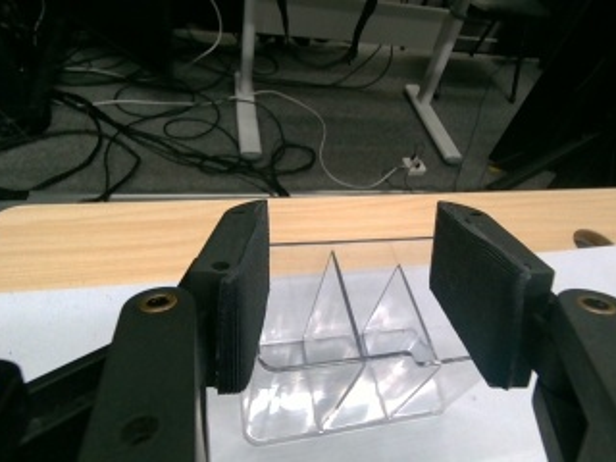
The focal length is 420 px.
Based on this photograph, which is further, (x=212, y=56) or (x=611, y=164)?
(x=212, y=56)

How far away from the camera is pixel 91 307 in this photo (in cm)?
26.8

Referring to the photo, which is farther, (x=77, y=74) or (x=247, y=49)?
(x=77, y=74)

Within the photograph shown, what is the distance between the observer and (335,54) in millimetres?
1914

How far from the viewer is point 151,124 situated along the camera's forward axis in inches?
54.84

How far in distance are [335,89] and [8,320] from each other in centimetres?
162.6

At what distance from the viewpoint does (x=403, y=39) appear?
1.478 meters

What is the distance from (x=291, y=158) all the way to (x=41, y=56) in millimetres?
843

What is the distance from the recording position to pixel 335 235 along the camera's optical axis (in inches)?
14.28

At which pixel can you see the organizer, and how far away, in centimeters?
(349, 366), 16.4 centimeters

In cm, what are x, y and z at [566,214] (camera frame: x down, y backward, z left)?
(-1.7, -43.5, -27.8)

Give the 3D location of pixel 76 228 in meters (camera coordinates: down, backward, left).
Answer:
(-0.002, -0.329, 0.180)

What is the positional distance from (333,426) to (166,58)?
1370mm

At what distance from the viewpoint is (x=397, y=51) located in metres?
2.028

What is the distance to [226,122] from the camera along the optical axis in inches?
57.65

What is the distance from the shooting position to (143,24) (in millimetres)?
1316

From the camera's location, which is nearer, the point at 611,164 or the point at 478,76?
the point at 611,164

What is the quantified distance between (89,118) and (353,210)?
50.22 inches
